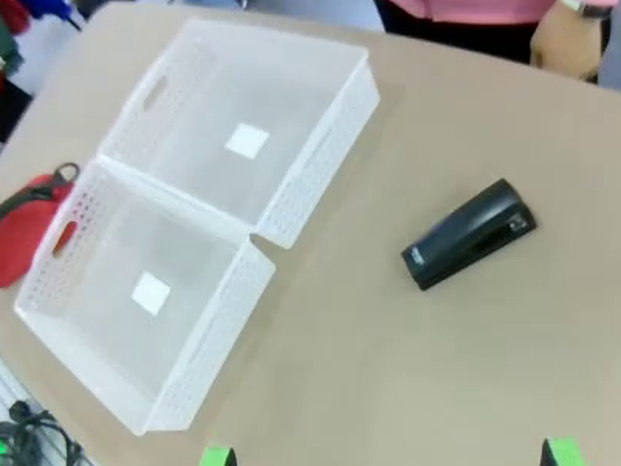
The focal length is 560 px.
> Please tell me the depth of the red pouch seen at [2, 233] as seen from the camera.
Its depth is about 72.0 centimetres.
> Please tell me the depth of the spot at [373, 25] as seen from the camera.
Its depth is about 193.1 centimetres.
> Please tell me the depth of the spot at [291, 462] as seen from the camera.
Its depth is about 48.5 centimetres.
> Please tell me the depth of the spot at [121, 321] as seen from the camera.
Its depth is about 64.3 centimetres.
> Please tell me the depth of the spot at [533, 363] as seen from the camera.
Its depth is about 42.6 centimetres.
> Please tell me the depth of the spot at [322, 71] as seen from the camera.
Its depth is about 62.1 centimetres.
